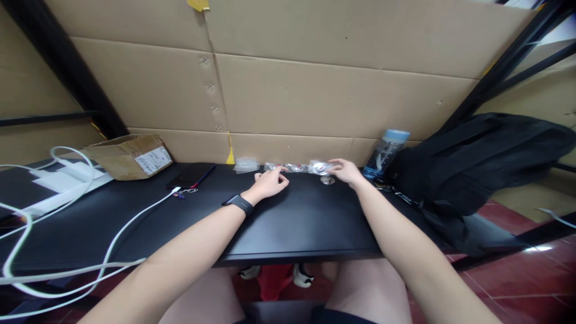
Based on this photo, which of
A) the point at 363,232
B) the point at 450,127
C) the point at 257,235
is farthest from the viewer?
the point at 450,127

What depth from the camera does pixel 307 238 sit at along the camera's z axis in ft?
1.05

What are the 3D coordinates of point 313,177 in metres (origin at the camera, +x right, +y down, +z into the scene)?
(0.072, 0.088, 0.529)

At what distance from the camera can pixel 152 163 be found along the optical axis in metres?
0.45

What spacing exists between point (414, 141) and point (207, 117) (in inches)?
30.90

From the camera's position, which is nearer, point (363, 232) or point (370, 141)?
point (363, 232)

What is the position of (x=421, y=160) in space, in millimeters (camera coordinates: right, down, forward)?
(432, 0, 478)

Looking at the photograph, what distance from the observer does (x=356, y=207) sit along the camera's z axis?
1.425 feet

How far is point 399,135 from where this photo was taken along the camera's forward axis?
1.527ft

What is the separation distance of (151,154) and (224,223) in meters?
0.42

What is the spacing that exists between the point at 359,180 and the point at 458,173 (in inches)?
10.25

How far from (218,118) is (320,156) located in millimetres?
413

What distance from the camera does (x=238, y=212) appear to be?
0.29m

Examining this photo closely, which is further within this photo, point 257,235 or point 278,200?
point 278,200

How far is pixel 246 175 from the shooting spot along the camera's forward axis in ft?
1.67

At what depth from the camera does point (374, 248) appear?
0.33m

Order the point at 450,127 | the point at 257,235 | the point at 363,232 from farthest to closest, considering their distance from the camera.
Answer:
the point at 450,127 → the point at 363,232 → the point at 257,235

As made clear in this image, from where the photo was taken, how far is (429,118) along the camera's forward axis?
0.52 metres

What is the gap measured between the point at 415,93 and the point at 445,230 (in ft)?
1.73

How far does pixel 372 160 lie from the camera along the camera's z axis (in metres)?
0.55

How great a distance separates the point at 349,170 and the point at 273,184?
23.0cm

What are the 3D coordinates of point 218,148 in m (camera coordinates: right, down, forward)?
(-0.281, -0.059, 0.522)
